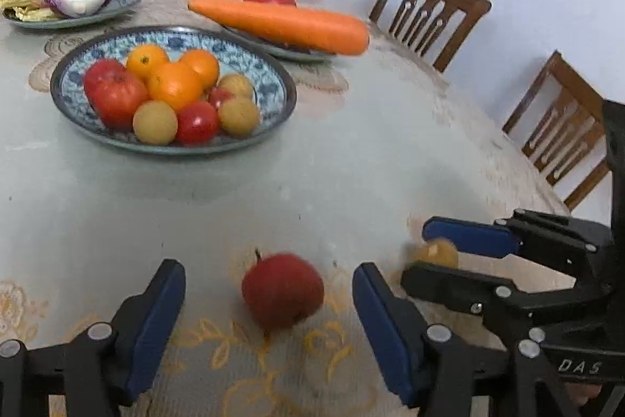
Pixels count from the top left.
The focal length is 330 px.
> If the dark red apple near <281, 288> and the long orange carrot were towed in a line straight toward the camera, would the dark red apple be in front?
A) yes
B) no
A
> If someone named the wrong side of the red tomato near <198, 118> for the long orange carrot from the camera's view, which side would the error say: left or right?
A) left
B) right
A
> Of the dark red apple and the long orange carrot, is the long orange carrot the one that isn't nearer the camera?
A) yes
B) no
A
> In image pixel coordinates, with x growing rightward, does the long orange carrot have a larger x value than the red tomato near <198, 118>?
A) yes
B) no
A
